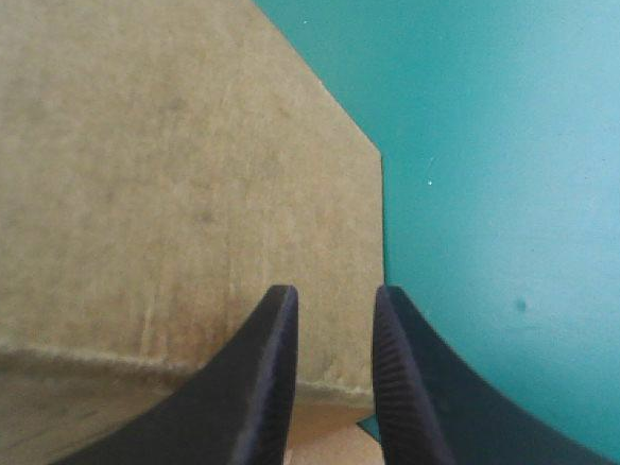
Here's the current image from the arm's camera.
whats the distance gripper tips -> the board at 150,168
2.1 inches.
